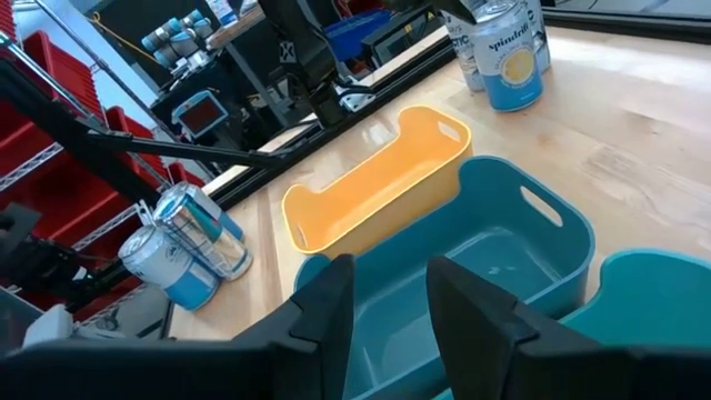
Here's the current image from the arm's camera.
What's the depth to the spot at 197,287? Around 18.8 inches
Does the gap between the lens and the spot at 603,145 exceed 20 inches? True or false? False
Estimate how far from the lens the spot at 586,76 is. Around 17.2 inches
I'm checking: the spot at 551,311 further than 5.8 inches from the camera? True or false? True
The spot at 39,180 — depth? Around 57.6 inches
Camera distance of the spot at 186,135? Around 100.0 inches
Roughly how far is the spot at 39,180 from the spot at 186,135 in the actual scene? Around 45.2 inches
